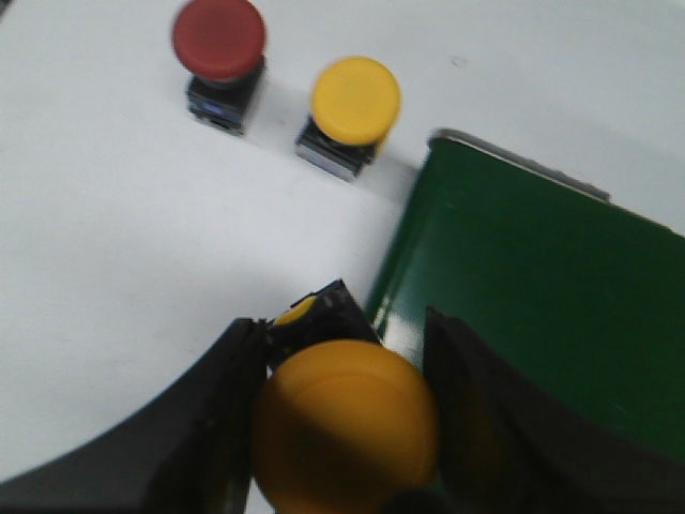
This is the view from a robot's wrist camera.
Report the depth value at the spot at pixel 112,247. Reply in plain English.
The camera is separated from the spot at pixel 112,247 by 27.0 centimetres.
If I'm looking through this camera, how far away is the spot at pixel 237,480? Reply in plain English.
In this image, the depth of the spot at pixel 237,480 is roughly 9.6 centimetres.
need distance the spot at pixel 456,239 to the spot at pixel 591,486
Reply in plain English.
In the real scene, the spot at pixel 456,239 and the spot at pixel 591,486 are separated by 16.3 centimetres, point to point.
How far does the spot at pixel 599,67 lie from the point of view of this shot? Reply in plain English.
The spot at pixel 599,67 lies at roughly 31.8 centimetres from the camera.
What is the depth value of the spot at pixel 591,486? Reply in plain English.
The distance between the lens and the spot at pixel 591,486 is 6.0 centimetres.
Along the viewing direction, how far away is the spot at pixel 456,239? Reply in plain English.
In camera coordinates, the spot at pixel 456,239 has a depth of 22.0 centimetres.
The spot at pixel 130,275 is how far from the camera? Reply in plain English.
From the look of it, the spot at pixel 130,275 is 27.0 centimetres from the camera.
